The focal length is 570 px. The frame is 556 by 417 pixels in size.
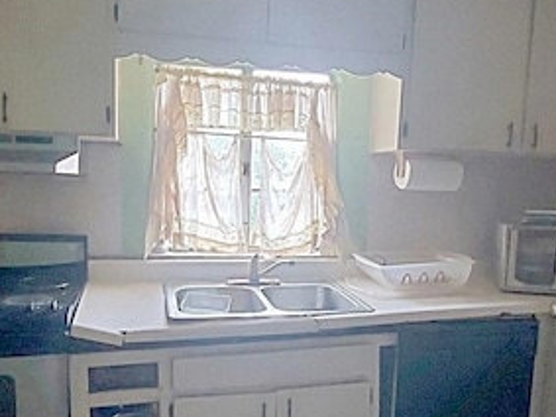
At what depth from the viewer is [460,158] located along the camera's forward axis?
2.81 m

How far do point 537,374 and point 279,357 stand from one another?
3.69 ft

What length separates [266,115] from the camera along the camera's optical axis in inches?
105

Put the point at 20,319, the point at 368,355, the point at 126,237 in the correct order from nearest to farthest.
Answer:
the point at 20,319
the point at 368,355
the point at 126,237

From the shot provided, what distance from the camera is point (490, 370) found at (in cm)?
224

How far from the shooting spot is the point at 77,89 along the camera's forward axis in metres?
2.09

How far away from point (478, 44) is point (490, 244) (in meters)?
1.00

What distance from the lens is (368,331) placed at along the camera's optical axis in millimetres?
2102

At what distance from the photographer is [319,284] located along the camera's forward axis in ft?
8.41

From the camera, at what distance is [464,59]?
97.1 inches

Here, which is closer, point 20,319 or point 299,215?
point 20,319

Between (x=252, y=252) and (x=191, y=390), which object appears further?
(x=252, y=252)

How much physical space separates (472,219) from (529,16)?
95cm

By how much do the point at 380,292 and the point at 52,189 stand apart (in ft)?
4.80

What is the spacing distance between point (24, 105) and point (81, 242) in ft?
2.05

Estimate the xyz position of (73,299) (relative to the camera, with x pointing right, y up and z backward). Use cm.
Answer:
(-75, -34, -206)

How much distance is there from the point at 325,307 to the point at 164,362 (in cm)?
82

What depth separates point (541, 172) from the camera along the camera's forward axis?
2922mm

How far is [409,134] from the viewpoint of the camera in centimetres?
244

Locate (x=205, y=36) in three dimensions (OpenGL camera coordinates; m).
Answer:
(-0.28, 0.64, -2.18)

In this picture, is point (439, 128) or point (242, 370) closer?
point (242, 370)

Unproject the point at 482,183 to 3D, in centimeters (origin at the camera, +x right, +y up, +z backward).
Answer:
(102, 12, -287)

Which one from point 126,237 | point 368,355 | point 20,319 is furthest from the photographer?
point 126,237
